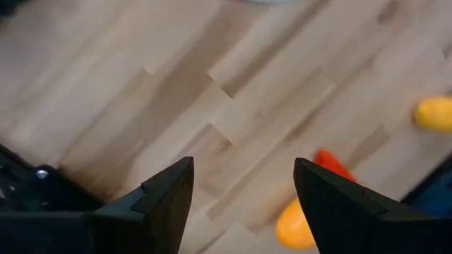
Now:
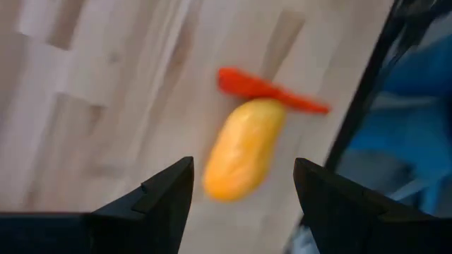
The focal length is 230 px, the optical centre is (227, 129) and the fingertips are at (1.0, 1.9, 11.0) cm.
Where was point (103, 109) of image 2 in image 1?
[231, 145]
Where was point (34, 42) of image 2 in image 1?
[214, 85]
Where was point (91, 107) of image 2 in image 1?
[224, 141]
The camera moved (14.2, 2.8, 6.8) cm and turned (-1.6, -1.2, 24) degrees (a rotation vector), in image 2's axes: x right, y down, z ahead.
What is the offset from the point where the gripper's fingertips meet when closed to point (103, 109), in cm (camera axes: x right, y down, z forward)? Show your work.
Same point in image 1: (231, 145)
Lens distortion: small
With the camera's turn undone = (231, 145) rotated by (1.6, 1.2, -24) degrees = (241, 135)
Disparity in x = 241 - 103 = 138 px
Pixels from centre = 241 - 227 = 14 px
Depth = (focal length * move right - pixels from centre * move ahead) / disparity = (230 * 14.2 - 14 * 6.8) / 138 = (3266 - 95.2) / 138 = 3170.8 / 138 = 23.0 cm
Right of the camera ≈ -12.6 cm
Down from the camera ≈ -2.0 cm
From the fingertips = (right, down, depth) - fingertips = (-12.6, -2.0, 23.0) - (1.0, 1.9, 11.0) = (-13.6, -3.9, 12.0) cm
Would closing now pinch that exact spot? no
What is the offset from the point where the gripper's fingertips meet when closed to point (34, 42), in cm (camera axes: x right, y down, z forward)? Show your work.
Same point in image 1: (214, 85)
Lens distortion: small
With the camera's turn undone = (214, 85) rotated by (1.6, 1.2, -24) degrees = (200, 87)
Disparity in x = 200 - 34 = 166 px
Pixels from centre = 200 - 227 = -27 px
Depth = (focal length * move right - pixels from centre * move ahead) / disparity = (230 * 14.2 - (-27) * 6.8) / 166 = (3266 - (-183.6)) / 166 = 3449.6 / 166 = 20.8 cm
Right of the camera ≈ -17.8 cm
Down from the camera ≈ -8.0 cm
From the fingertips = (right, down, depth) - fingertips = (-17.8, -8.0, 20.8) - (1.0, 1.9, 11.0) = (-18.8, -9.9, 9.8) cm
Would closing now pinch that exact spot? no
